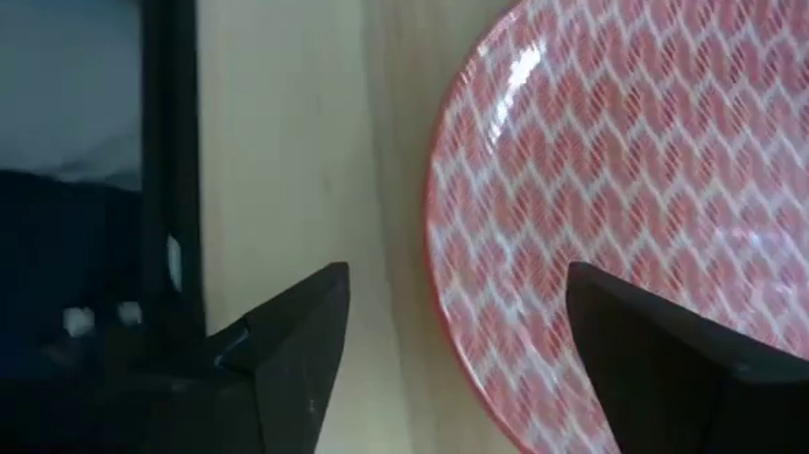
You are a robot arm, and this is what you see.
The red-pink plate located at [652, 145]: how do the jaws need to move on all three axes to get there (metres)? 0.078 m to the right, 0.016 m up and 0.078 m forward
